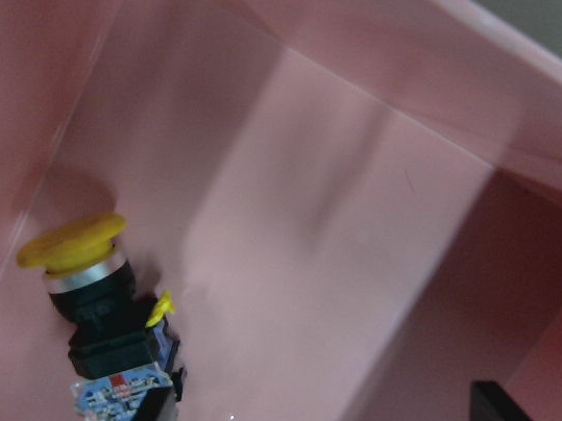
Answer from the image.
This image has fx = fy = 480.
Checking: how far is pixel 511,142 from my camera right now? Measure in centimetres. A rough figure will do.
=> Estimated at 15 centimetres.
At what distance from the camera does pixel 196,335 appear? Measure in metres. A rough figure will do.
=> Looks like 0.21 metres.
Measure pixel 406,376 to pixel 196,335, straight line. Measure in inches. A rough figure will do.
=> They're about 4 inches apart.
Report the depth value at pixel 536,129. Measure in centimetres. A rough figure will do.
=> Maybe 13 centimetres.
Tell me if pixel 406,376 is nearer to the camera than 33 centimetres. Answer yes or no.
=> Yes
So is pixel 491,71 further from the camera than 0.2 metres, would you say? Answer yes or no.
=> No
